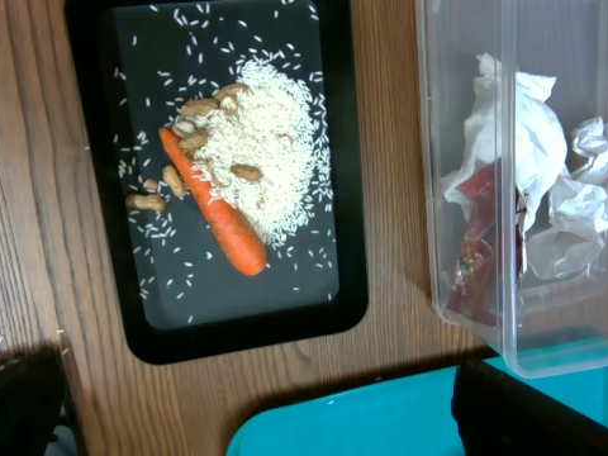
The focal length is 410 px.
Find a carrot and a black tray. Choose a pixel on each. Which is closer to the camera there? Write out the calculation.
Carrot: at (240, 242), depth ≈ 31.2 cm
Black tray: at (237, 312), depth ≈ 34.6 cm
Depths: 31.2 < 34.6
Closer: carrot
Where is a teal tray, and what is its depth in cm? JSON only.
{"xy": [386, 418], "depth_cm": 39.2}
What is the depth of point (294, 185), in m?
0.329
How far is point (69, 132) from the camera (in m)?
0.297
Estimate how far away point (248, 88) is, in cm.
30.8
